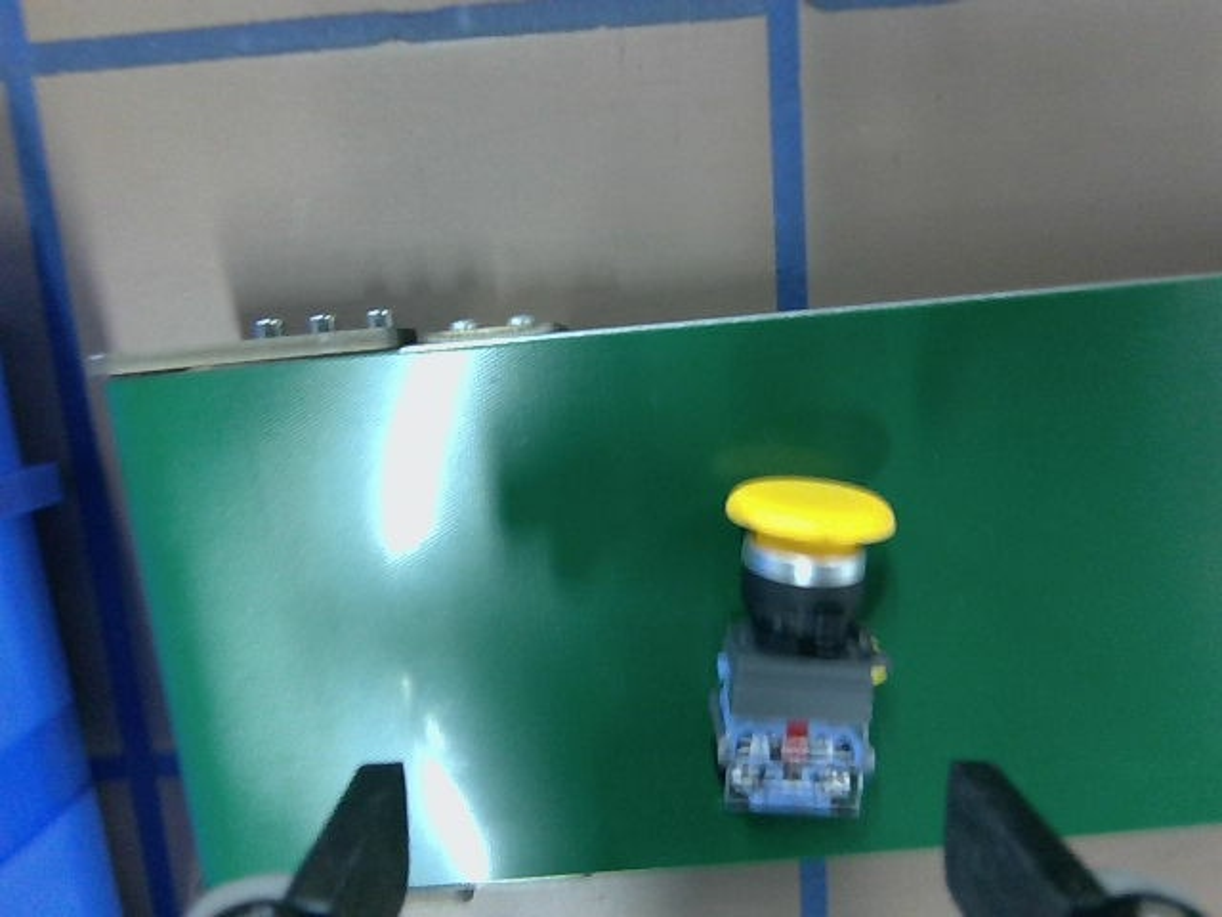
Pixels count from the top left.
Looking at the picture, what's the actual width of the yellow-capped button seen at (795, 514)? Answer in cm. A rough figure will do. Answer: 2
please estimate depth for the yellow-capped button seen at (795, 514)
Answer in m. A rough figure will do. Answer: 0.22
